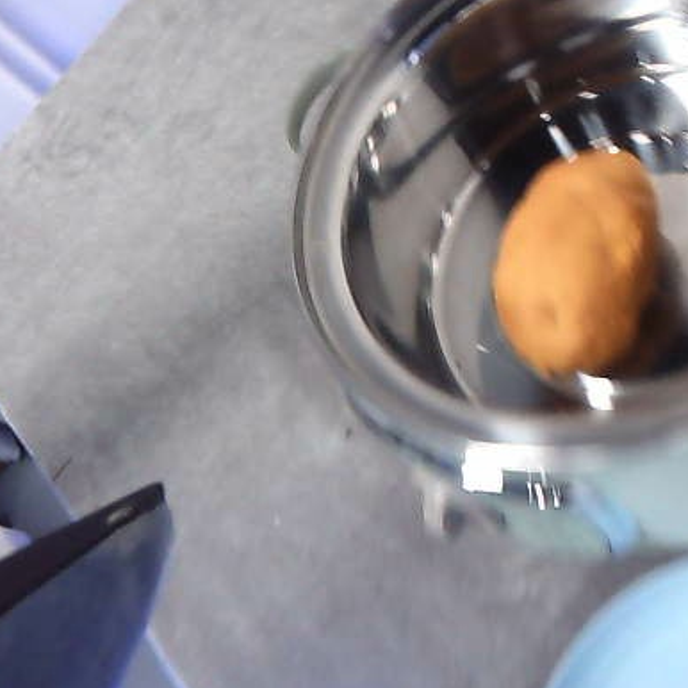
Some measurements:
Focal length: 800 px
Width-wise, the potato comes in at 66 mm.
